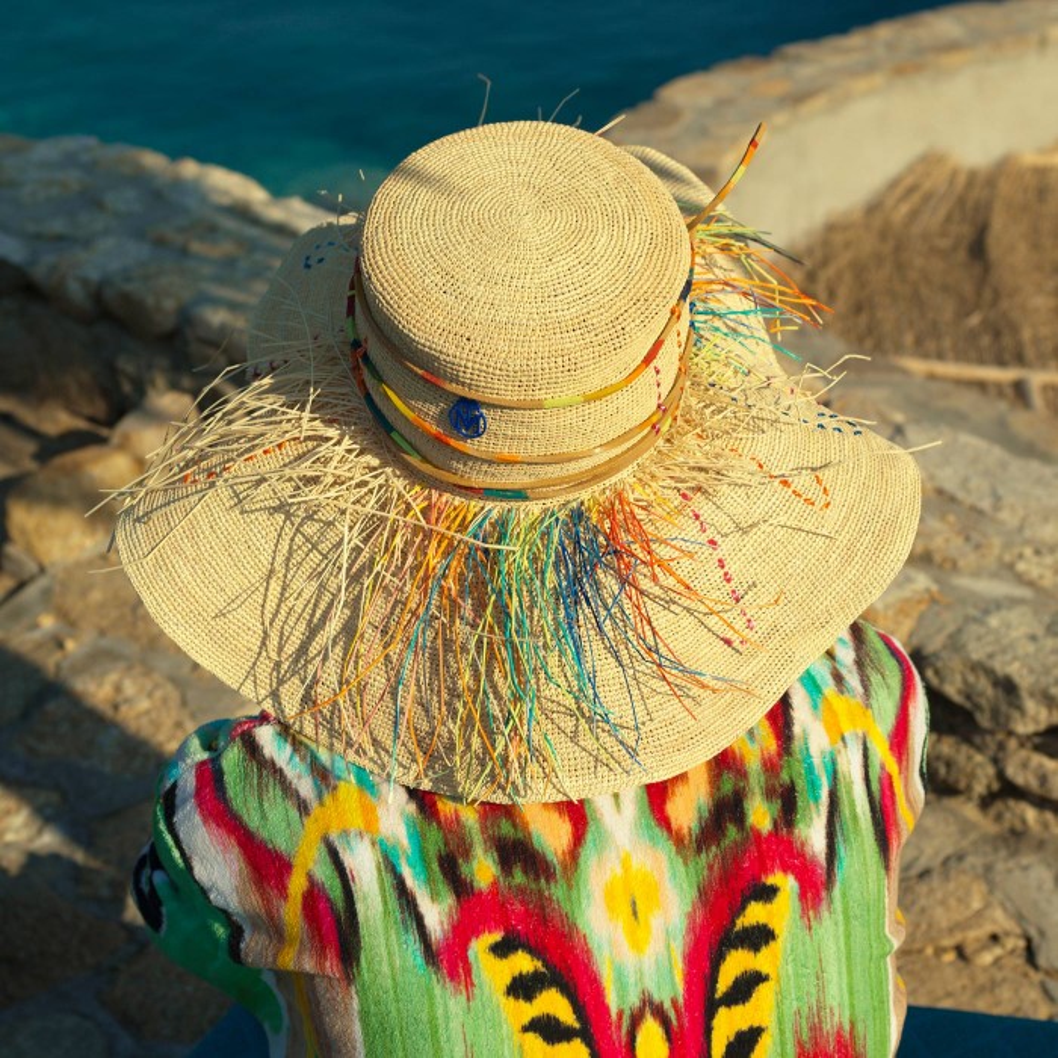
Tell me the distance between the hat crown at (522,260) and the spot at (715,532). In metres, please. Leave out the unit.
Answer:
0.198
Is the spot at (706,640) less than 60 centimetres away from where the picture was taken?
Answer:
no
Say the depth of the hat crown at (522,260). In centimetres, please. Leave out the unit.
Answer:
112.5
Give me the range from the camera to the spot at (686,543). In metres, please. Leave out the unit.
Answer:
1.209
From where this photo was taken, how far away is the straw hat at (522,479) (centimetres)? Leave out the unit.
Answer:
117.2
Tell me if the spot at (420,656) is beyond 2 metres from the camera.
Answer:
no
